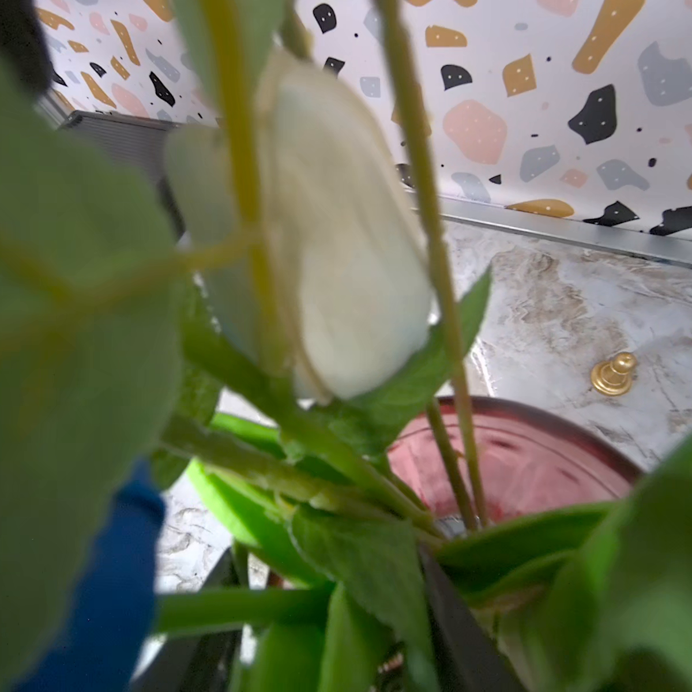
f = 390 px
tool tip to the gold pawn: 0.289 m
